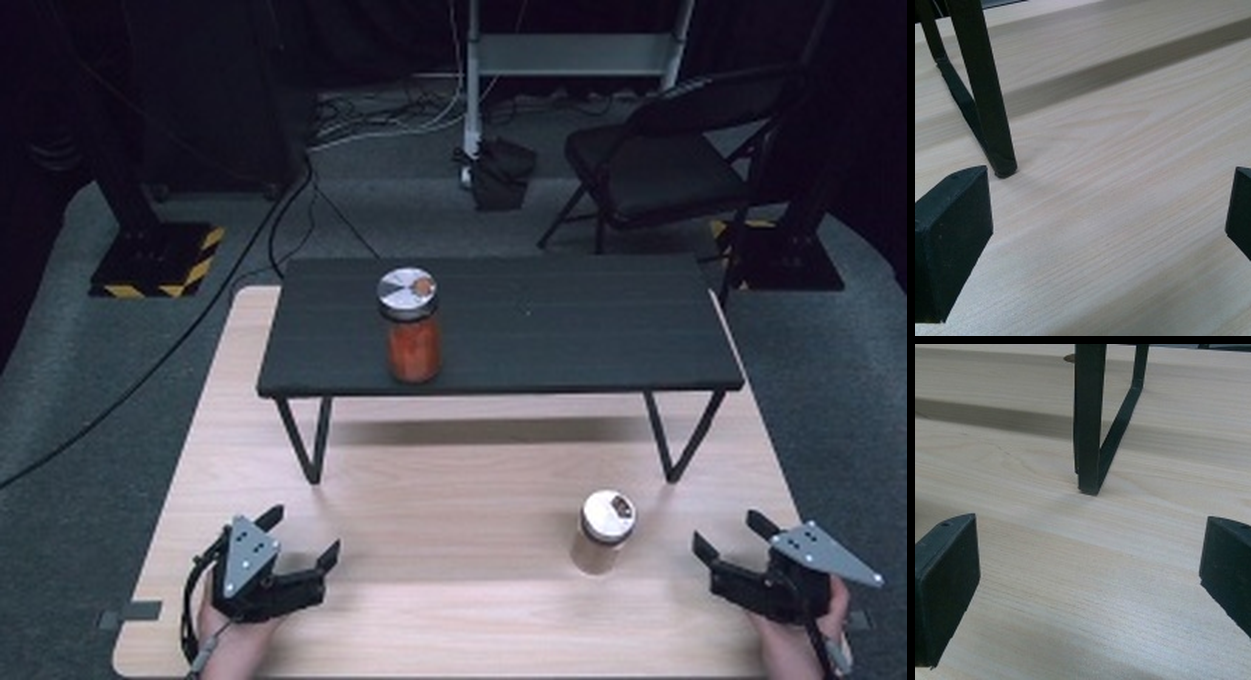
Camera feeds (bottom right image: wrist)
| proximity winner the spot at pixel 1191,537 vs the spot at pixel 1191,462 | spot at pixel 1191,537 |
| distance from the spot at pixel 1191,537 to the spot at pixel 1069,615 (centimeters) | 4.0 |
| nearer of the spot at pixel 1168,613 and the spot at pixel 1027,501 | spot at pixel 1168,613 |
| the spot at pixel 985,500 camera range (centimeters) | 9.6 |
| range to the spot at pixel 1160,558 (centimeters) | 7.9 |
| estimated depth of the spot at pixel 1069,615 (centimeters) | 6.6 |
